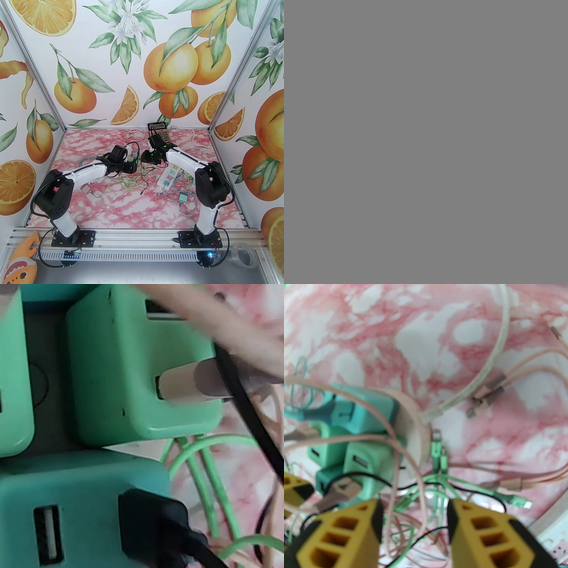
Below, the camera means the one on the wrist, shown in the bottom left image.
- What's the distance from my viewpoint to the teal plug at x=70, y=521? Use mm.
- 91 mm from the camera.
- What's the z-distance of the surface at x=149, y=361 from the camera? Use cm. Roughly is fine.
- I'd say 10 cm.
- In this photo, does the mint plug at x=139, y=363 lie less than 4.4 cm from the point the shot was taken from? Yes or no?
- no
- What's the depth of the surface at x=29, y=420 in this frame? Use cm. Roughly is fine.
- Around 9 cm.
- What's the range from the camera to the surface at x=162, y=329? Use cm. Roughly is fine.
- Approximately 10 cm.
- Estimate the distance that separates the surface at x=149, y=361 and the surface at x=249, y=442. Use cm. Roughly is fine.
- Estimated: 11 cm.
